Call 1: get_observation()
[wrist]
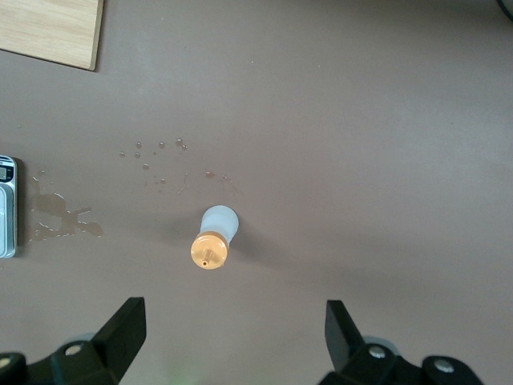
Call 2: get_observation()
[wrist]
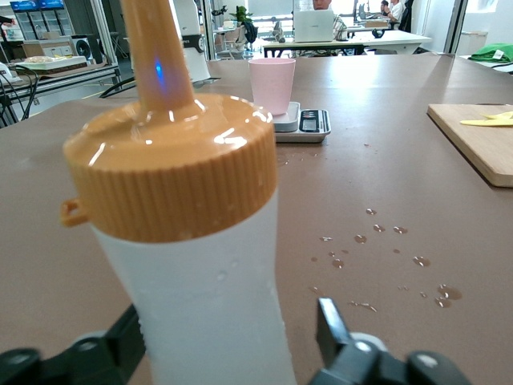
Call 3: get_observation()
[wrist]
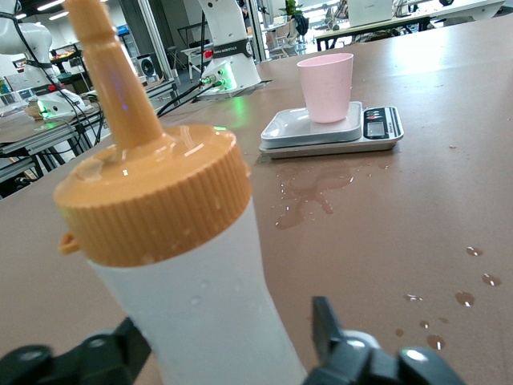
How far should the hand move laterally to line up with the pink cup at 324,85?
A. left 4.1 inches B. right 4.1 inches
B
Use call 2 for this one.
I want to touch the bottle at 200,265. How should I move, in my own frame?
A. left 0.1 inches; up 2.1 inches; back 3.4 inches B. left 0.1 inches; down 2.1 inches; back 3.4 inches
A
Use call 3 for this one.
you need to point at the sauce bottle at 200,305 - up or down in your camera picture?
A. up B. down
A
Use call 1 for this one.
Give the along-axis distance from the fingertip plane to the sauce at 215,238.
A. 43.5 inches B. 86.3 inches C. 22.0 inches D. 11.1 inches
D
